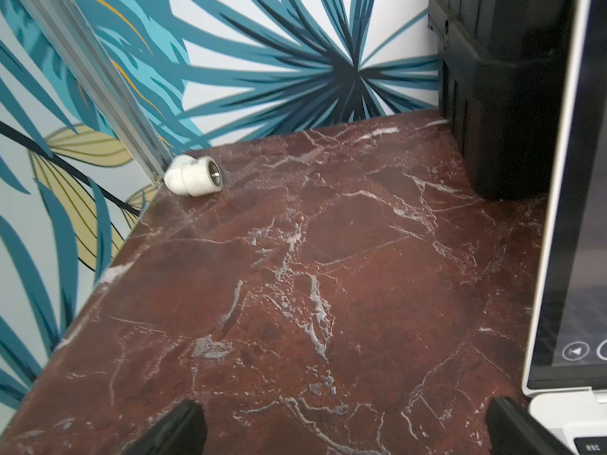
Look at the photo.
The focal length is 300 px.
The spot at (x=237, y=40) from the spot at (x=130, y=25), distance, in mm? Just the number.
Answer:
124
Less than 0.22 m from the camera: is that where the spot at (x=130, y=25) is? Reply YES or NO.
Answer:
NO.
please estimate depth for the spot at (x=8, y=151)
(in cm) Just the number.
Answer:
33.7
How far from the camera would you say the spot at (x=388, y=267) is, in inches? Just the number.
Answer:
9.2
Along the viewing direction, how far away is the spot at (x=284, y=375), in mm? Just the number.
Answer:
201
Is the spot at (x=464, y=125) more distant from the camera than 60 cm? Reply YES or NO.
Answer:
NO.
